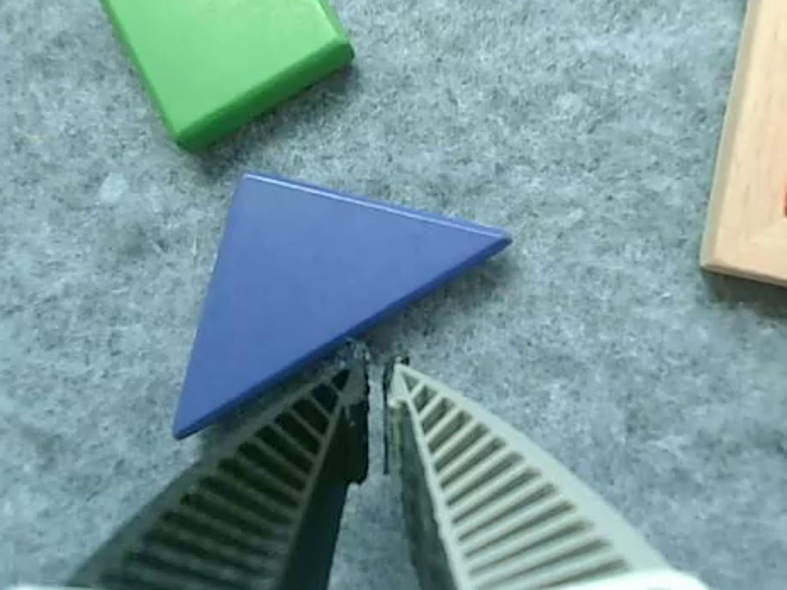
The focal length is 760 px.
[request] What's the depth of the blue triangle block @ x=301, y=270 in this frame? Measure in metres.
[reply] 0.128 m
